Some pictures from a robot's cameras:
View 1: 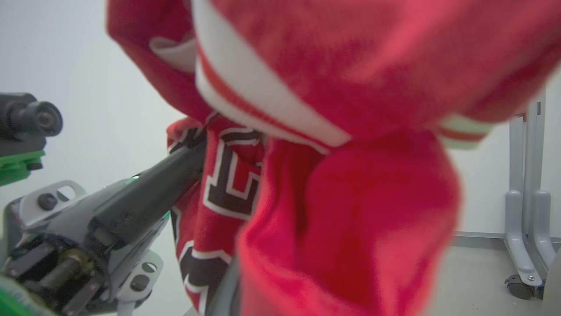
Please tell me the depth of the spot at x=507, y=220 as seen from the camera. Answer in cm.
It's 64.4 centimetres away.
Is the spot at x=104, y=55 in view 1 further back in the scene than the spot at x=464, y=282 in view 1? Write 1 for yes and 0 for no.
1
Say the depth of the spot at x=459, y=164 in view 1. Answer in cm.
Maybe 67.7 centimetres.
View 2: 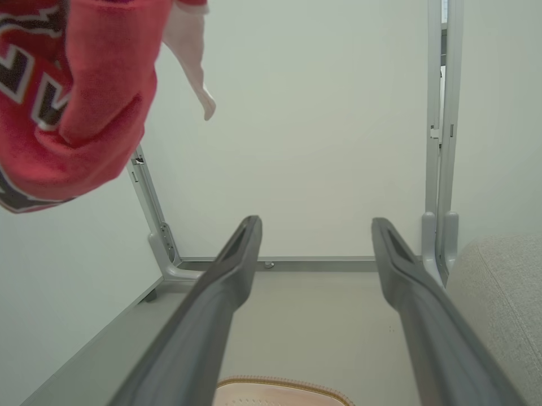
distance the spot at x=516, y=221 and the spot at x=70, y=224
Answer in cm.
Just about 123.4 centimetres.
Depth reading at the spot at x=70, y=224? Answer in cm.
The camera is 76.8 centimetres from the spot at x=70, y=224.
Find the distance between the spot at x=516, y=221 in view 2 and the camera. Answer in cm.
I'd say 71.7 centimetres.
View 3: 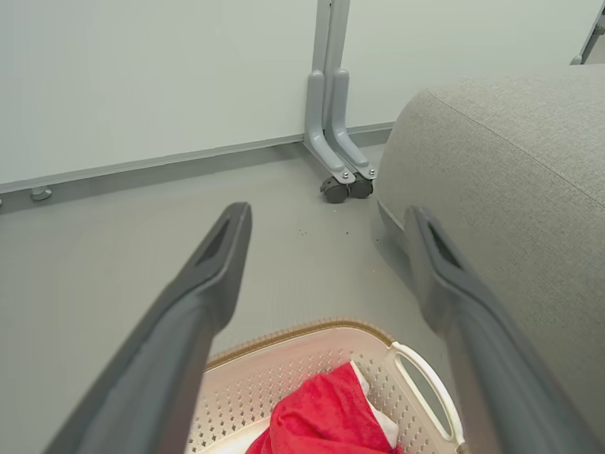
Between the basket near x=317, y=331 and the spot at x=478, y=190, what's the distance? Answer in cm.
They're about 26.7 centimetres apart.
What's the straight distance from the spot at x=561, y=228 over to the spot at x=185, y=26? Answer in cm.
Best guess: 66.4 centimetres.
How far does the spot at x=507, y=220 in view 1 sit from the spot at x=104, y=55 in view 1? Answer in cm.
Roughly 148.4 centimetres.
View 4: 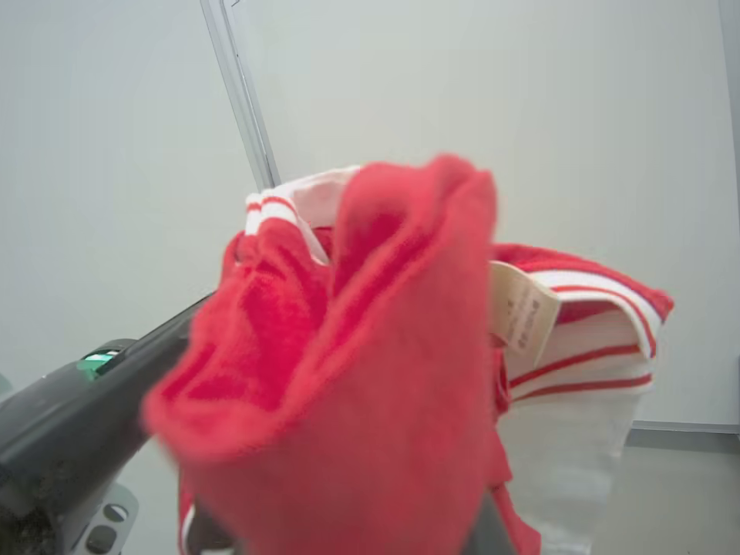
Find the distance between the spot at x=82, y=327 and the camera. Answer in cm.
Close to 79.6 centimetres.
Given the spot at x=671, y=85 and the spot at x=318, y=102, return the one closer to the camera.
The spot at x=671, y=85.
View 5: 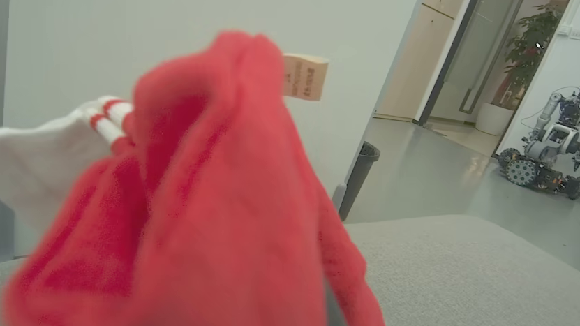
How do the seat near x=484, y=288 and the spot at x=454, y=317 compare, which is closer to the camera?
The closer one is the spot at x=454, y=317.
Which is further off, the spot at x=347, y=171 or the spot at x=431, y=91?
The spot at x=431, y=91 is the more distant one.
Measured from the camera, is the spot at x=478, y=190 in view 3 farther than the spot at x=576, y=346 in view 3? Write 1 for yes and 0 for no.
1
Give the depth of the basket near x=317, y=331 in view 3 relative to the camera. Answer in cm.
The camera is 45.6 centimetres from the basket near x=317, y=331 in view 3.
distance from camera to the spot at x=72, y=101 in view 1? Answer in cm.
Estimated at 74.5 centimetres.
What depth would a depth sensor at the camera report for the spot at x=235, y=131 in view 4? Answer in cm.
Estimated at 84.8 centimetres.
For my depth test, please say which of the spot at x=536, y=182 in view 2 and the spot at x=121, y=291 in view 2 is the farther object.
The spot at x=121, y=291 in view 2 is deeper.
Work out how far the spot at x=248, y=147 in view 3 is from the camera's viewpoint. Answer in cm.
About 89.0 centimetres from the camera.
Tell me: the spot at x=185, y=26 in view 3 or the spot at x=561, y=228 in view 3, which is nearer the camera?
It looks like the spot at x=561, y=228 in view 3 is nearer.
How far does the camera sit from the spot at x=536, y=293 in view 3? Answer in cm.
Close to 42.8 centimetres.
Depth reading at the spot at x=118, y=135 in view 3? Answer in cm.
Around 74.2 centimetres.
